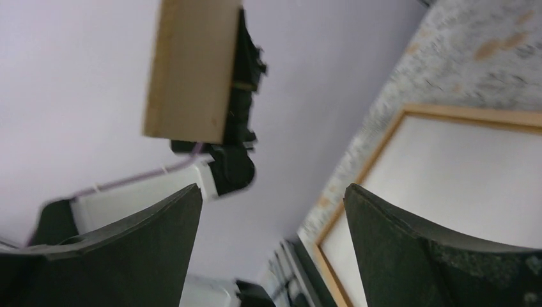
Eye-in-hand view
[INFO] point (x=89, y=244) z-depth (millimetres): 70
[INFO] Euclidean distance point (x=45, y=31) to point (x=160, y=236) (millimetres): 712
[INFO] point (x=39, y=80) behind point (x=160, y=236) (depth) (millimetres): 490
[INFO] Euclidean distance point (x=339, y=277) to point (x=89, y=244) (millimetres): 452
